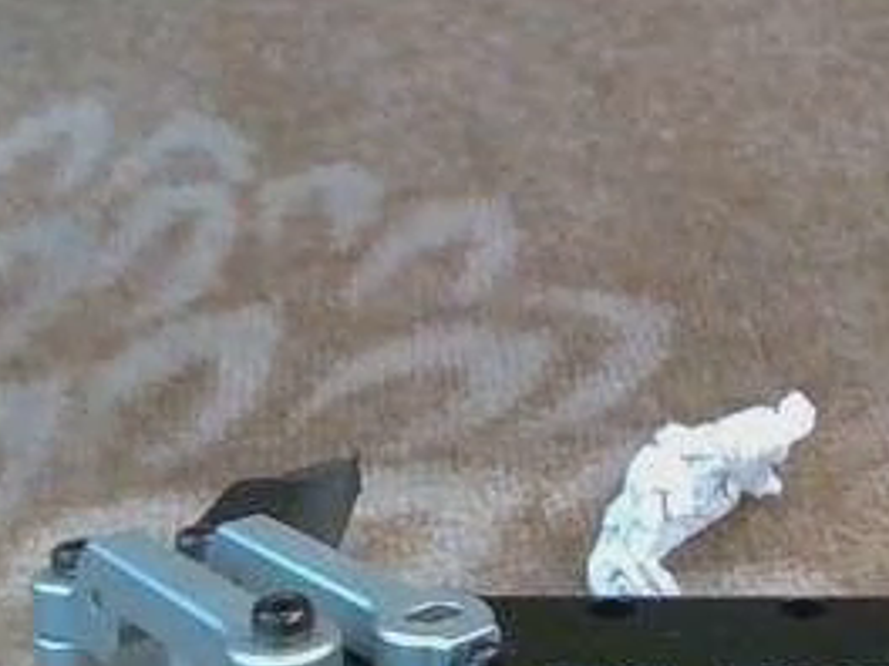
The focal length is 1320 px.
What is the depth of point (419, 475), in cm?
29.8
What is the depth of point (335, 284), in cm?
34.8
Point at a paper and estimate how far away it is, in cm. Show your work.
Pixel: (698, 472)
Edges: (647, 443), (721, 516)
Size in the image = sqrt((721 - 647)**2 + (516 - 443)**2) = 104 px
Physical size ~ 2.2 cm
Distance = focal length * physical size / size in the image = 1320 * 2.2 / 104 = 27.9 cm
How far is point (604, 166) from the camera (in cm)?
39.5
